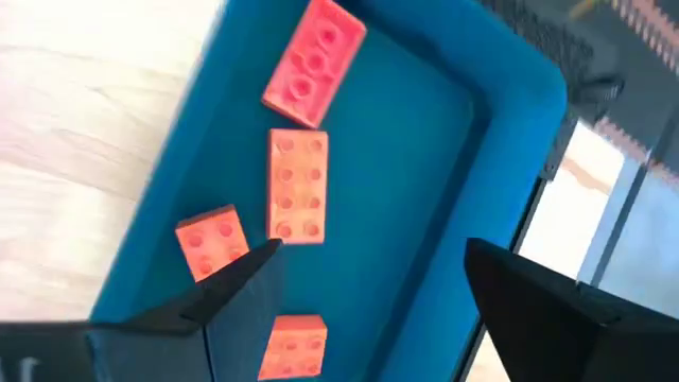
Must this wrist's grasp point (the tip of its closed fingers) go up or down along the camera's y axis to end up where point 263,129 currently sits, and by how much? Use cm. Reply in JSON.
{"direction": "up", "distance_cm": 5.4}

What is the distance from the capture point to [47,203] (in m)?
0.167

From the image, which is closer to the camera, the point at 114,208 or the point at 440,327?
the point at 114,208

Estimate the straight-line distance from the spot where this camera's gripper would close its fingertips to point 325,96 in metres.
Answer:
0.107

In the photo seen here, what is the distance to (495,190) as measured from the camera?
0.205 m

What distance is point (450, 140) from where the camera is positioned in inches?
9.55

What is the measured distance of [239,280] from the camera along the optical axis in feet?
0.245

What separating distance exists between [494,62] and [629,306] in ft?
0.559

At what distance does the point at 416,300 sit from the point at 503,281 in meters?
0.161

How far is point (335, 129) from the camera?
0.214 meters

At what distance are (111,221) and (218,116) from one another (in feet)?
0.257

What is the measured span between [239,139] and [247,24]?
0.062 m

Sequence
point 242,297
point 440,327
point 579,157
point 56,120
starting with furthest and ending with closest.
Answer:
point 579,157 > point 440,327 > point 56,120 > point 242,297

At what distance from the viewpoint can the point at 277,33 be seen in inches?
7.58

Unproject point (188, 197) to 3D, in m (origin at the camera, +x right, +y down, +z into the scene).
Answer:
(-0.085, 0.003, 0.190)

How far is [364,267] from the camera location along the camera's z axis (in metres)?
0.234

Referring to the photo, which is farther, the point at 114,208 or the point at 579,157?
the point at 579,157

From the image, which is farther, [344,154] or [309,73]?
[344,154]

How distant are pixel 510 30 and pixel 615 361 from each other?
0.168 meters

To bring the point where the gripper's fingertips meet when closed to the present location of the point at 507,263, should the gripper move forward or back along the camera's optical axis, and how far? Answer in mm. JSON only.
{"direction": "back", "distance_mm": 25}

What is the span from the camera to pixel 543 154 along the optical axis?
0.195m

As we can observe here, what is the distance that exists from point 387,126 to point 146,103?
0.140 m

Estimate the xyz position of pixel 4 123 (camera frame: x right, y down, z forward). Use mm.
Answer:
(-155, -32, 157)

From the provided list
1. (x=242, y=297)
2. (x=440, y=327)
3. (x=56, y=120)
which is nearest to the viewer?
(x=242, y=297)

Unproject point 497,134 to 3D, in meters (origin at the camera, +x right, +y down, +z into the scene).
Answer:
(0.100, -0.037, 0.220)

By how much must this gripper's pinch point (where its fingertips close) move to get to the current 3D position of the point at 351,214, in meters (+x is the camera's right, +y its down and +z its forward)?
(-0.004, -0.004, 0.117)

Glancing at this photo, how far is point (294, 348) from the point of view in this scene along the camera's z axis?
0.204 metres
